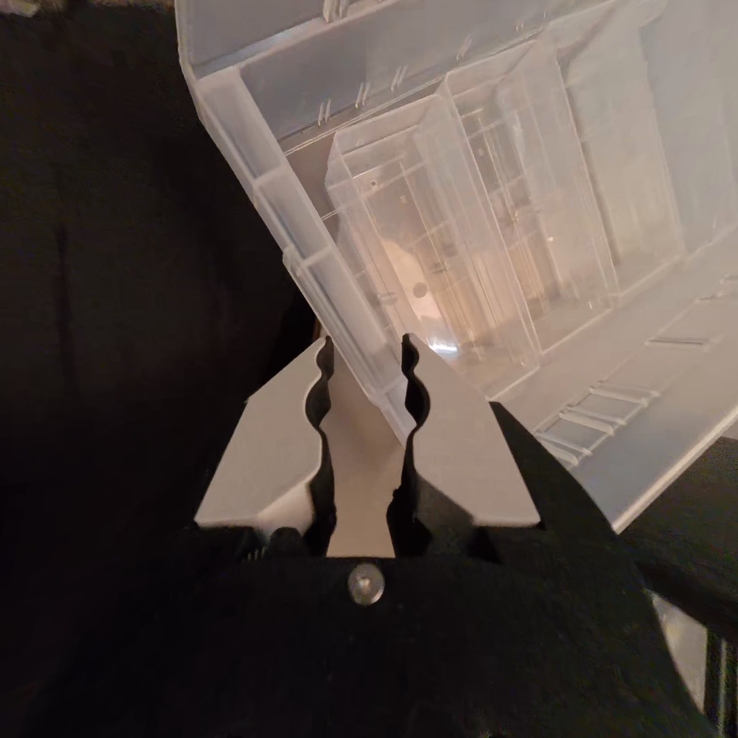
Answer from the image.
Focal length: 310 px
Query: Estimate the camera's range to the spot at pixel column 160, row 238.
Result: Depth: 148 millimetres.
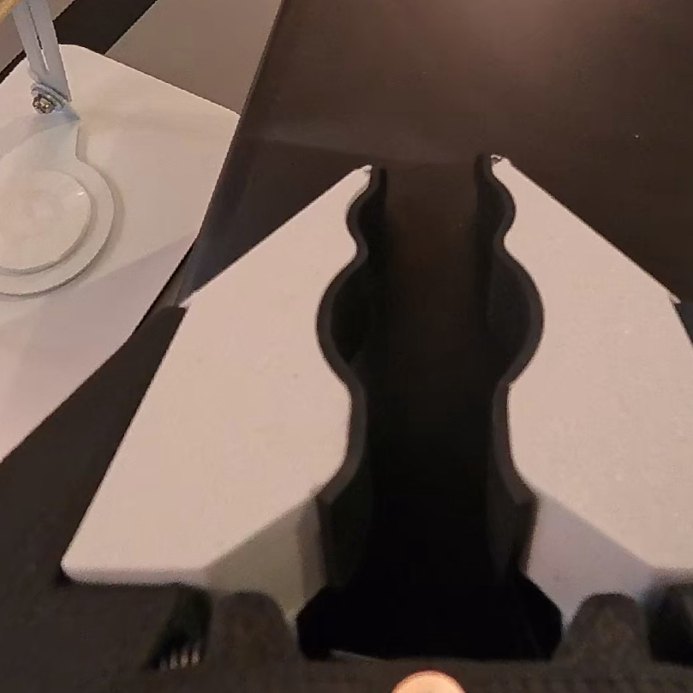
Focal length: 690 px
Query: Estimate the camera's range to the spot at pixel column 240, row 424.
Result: Depth: 81 millimetres.
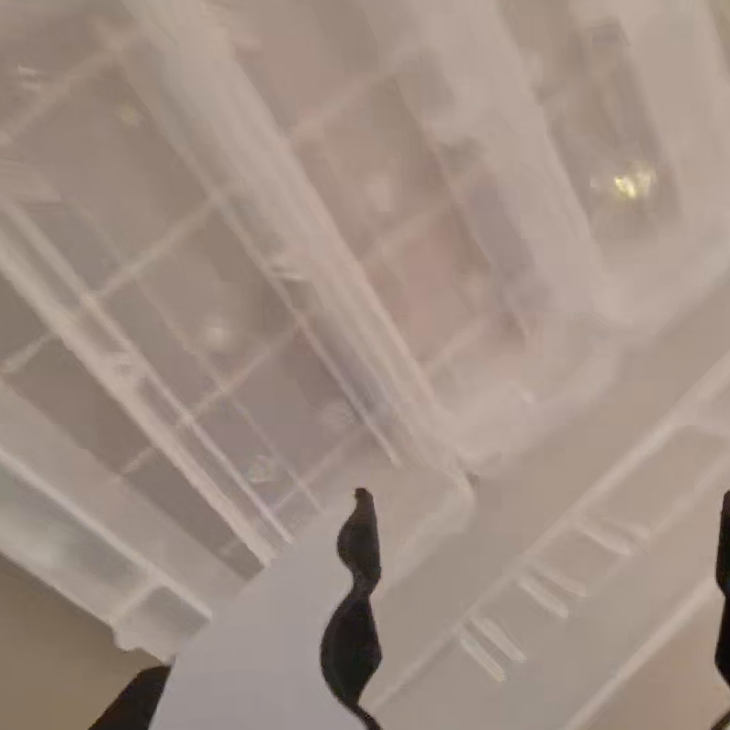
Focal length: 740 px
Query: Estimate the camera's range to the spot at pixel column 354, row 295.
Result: Depth: 234 millimetres.
